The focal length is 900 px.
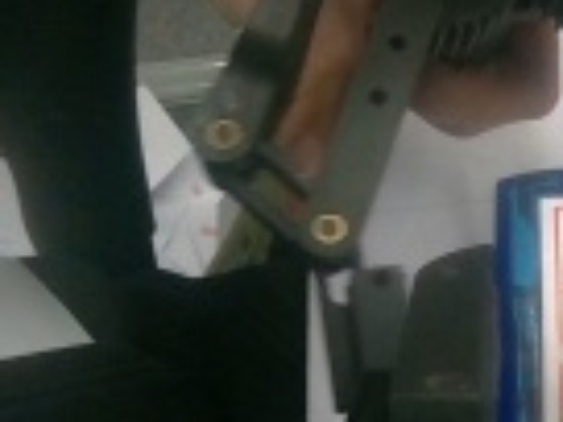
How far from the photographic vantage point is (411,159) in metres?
0.325

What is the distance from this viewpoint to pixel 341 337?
0.159 meters

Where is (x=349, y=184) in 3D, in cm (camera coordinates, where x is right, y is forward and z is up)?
(1.2, 15.7, 0.5)

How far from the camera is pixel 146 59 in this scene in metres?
1.474

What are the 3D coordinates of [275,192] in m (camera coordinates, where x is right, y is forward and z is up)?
(0.000, 0.158, 0.003)

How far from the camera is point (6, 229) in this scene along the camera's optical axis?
1216 mm

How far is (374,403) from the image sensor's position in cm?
8.3

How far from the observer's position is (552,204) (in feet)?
0.299

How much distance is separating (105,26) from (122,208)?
119 mm

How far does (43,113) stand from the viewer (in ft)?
1.503

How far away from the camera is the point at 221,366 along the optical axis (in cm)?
33.8

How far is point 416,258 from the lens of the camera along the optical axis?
11.69 inches

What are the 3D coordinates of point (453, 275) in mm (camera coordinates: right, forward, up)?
(19, 97, -7)

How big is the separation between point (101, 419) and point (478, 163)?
0.150 m
